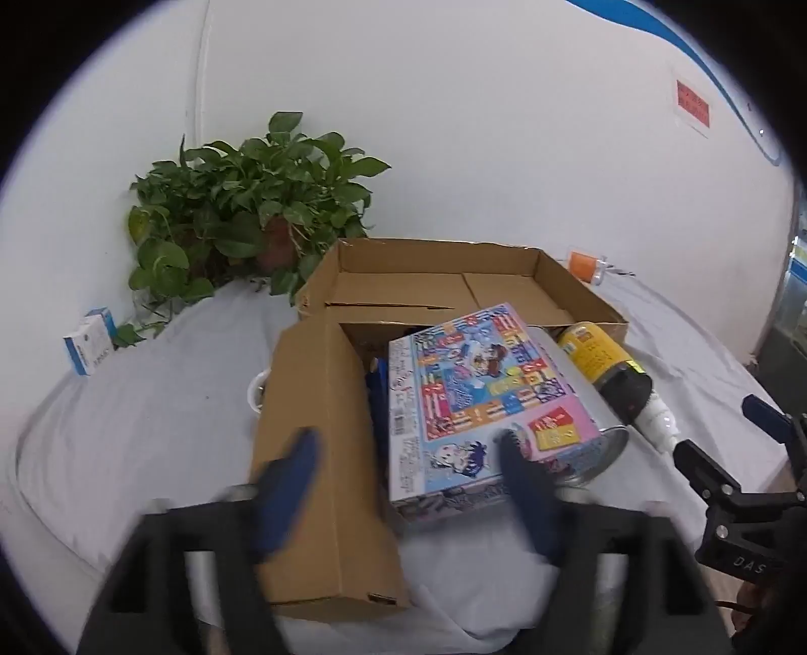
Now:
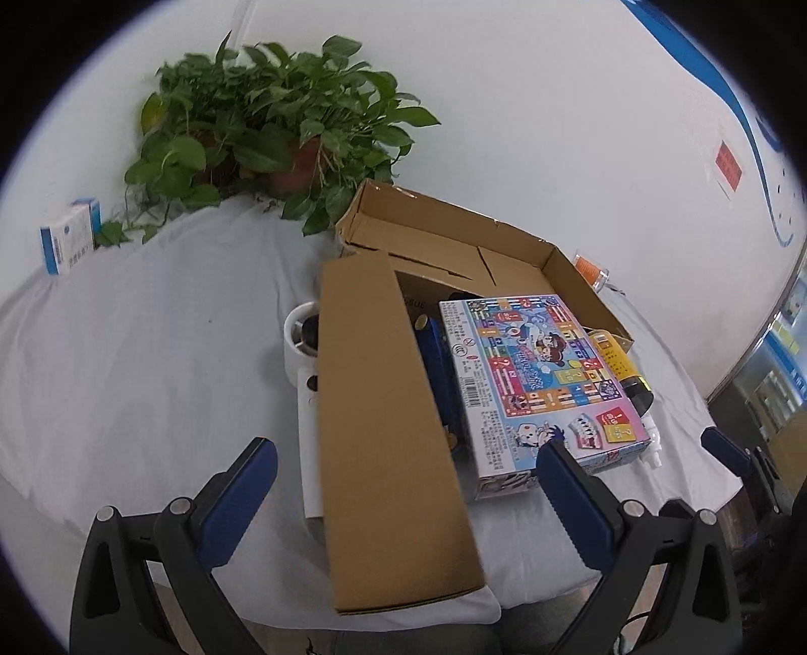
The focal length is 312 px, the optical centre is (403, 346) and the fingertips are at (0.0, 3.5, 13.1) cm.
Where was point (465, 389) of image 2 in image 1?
[394, 420]
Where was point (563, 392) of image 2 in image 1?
[493, 404]
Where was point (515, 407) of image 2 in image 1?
[437, 430]
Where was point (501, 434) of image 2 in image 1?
[417, 458]
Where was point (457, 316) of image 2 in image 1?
[402, 351]
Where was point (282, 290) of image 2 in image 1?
[264, 360]
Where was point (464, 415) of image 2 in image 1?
[389, 445]
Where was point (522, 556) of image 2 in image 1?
[493, 579]
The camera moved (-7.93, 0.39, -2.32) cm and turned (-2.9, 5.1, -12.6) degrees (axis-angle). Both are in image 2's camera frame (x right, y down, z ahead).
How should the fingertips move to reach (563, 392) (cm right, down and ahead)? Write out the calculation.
Match in image 1: (493, 404)
Lens distortion: too large to triangulate
Depth by eye ≈ 19.1 cm
Right of the camera ≈ 10.9 cm
Down from the camera ≈ 3.1 cm
Offset = (right, down, depth) - fingertips = (10.9, 3.1, 19.1) - (0.0, 3.5, 13.1) = (10.9, -0.4, 6.0) cm
Would the fingertips close on that exact spot? no
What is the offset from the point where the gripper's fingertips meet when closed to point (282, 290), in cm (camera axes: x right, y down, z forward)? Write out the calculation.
Match in image 1: (264, 360)
Lens distortion: too large to triangulate
Depth by eye ≈ 33.9 cm
Right of the camera ≈ -14.0 cm
Down from the camera ≈ -6.5 cm
Offset = (right, down, depth) - fingertips = (-14.0, -6.5, 33.9) - (0.0, 3.5, 13.1) = (-14.0, -10.0, 20.8) cm
Would the fingertips close on that exact spot? no
